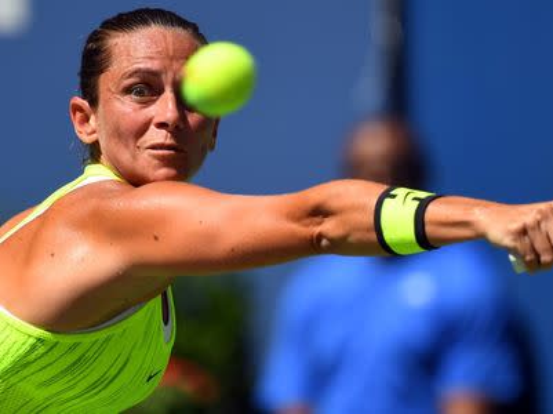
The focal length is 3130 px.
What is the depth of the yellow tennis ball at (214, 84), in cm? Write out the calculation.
Edges: (181, 80), (256, 80)
Physical size ≈ 17.8 cm
Size in the image = 256 - 181 = 75 px
Distance from the camera = focal length × physical size / size in the image = 3130 × 17.8 / 75 = 742.9 cm
